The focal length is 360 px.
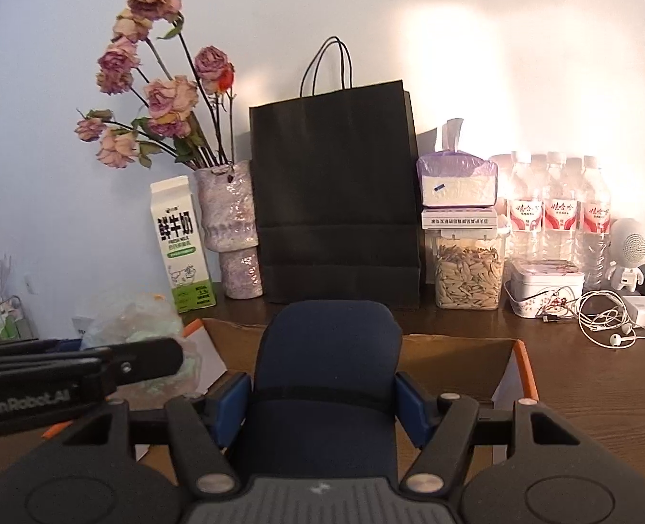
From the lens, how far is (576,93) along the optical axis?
41.8 cm

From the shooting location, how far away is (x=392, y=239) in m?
0.491

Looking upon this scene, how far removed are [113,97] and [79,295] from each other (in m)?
0.681

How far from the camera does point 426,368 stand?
0.973ft

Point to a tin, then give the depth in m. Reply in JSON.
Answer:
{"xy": [543, 284], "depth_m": 0.411}

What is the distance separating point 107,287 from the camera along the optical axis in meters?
0.938

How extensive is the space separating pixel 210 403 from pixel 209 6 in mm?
775

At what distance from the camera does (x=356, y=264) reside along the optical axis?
52.3 centimetres

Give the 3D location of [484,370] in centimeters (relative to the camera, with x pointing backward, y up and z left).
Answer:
(-27.5, -9.1, -14.1)

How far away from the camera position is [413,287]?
49.7cm

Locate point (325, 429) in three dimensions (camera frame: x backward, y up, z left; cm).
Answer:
(-10.9, -5.5, -0.1)

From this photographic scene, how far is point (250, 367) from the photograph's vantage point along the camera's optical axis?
374 millimetres

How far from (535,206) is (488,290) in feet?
0.513

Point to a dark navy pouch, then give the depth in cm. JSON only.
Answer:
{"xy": [325, 361], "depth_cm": 13.2}

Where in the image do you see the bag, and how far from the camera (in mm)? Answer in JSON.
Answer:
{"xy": [139, 327], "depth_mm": 154}

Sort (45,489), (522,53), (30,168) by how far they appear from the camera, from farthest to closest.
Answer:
(30,168) > (522,53) > (45,489)

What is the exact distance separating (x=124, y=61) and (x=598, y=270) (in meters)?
0.803

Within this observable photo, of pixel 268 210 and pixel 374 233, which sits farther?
pixel 268 210

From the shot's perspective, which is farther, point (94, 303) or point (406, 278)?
point (94, 303)

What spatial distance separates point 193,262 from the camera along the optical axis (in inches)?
22.82
